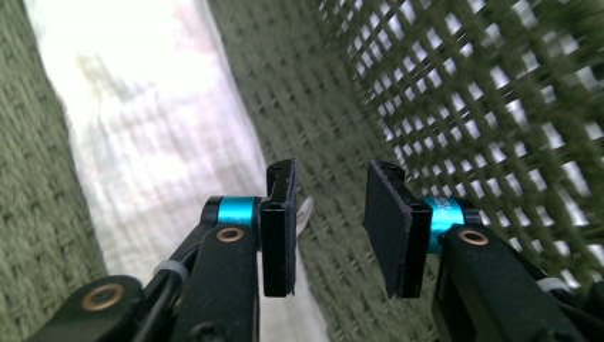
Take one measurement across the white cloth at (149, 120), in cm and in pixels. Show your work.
Real span ≈ 8.3 cm
Edge pixels: (71, 145), (237, 93)
Span in the image = √((237 - 71)² + (145 - 93)²) = 174 px
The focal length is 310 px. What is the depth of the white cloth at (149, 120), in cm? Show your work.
Depth = focal length × real span / span in the image = 310 × 8.3 / 174 = 14.8 cm
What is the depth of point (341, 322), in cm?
15.9
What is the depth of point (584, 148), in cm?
9.2
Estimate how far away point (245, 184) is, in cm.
16.0
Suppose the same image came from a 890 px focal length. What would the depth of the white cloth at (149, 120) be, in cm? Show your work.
Depth = focal length × real span / span in the image = 890 × 8.3 / 174 = 42.5 cm
